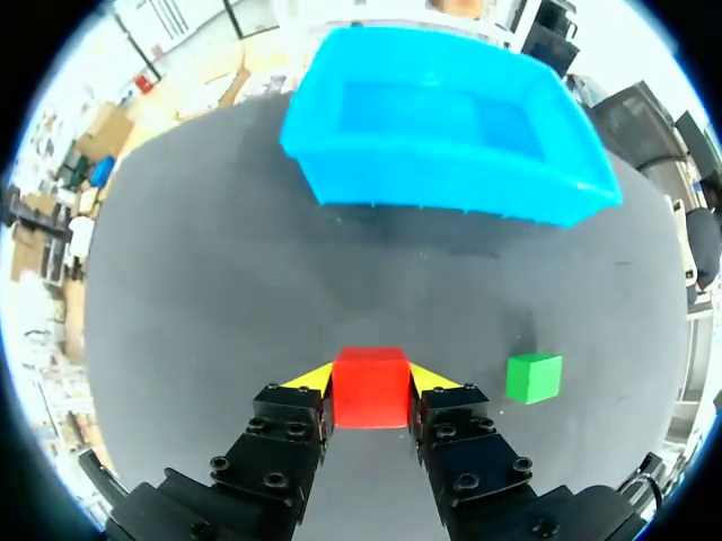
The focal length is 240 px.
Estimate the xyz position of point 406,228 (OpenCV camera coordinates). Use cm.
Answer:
(2.5, -3.3, 16.2)

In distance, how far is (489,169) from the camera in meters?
0.106

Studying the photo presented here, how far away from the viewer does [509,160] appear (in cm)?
9.3

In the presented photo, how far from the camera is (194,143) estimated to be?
186mm

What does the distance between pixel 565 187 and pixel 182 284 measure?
0.291 metres

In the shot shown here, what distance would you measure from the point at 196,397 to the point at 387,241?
20.1 centimetres

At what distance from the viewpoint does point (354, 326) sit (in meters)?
0.151

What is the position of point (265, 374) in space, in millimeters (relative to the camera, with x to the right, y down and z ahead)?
(-74, 70, 146)

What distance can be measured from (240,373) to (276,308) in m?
0.059

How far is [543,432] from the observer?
0.432 feet

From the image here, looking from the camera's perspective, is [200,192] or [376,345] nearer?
[376,345]

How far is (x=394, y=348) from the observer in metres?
0.141

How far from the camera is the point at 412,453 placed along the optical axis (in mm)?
135

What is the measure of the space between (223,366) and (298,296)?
3.30 inches

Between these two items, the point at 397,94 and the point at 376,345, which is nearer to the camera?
the point at 376,345

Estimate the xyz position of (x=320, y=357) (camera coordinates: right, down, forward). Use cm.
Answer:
(-3.3, 5.4, 14.8)

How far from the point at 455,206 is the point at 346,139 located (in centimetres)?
9.6

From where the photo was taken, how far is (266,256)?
0.160 meters

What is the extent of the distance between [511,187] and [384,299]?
0.109 m

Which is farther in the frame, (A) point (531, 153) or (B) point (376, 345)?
(A) point (531, 153)

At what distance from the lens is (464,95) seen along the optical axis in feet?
0.603
